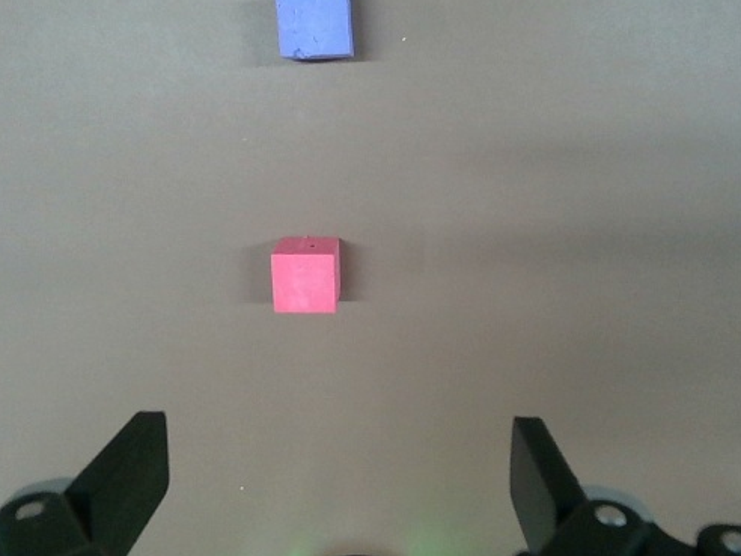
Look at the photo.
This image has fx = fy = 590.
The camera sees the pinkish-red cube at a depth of 55.0 centimeters.
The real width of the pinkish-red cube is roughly 6.4 centimeters.
